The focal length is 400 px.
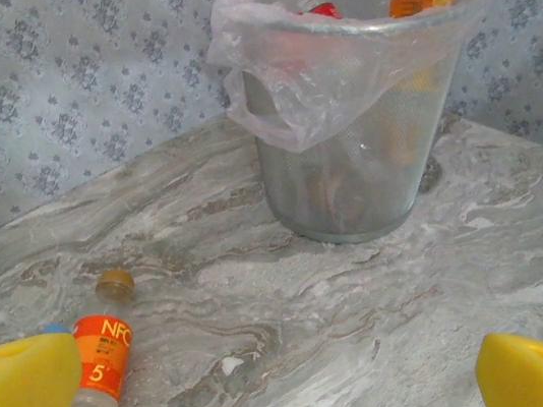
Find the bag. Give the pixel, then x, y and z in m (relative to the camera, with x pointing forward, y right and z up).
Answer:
(277, 94), at (0.346, 0.005, 0.095)

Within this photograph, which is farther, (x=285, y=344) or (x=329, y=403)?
(x=285, y=344)

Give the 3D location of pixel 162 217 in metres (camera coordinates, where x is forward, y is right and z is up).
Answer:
(0.574, -0.157, -0.020)

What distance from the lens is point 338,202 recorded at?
0.47 metres

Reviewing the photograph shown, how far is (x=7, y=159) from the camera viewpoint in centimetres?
55.2

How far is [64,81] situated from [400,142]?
0.46 metres

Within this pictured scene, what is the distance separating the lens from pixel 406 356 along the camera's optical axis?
15.56 inches

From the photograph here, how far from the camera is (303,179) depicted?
1.502 ft

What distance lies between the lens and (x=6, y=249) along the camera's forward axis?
0.55 meters

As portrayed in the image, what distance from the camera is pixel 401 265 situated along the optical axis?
0.48 meters

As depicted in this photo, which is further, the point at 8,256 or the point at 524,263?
the point at 8,256

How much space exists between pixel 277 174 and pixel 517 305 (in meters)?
0.30

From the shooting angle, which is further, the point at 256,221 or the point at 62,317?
the point at 256,221

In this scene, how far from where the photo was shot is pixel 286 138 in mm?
382

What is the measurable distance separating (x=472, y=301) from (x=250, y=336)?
24.6 centimetres

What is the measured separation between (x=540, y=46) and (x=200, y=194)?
59.1 cm

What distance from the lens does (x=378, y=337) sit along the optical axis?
412 millimetres

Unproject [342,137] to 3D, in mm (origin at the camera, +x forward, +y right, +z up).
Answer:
(405, 72, 66)

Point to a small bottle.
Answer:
(101,363)
